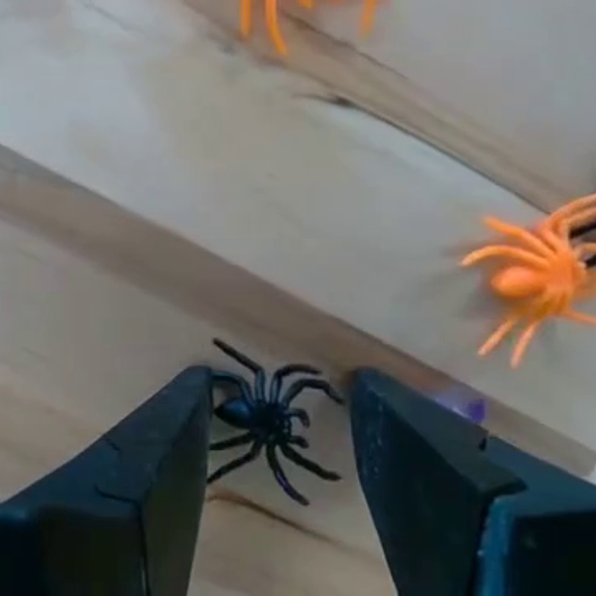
If a detector's box for the small black plastic spider located at (254,408) landed squarely on the orange plastic spider located at (542,283), is the box displaced to the right or left of where it belongs?
Right
If this picture were rotated 180 degrees, would the small black plastic spider located at (254,408) end up to the left or right of the orange plastic spider located at (542,283)?
Right
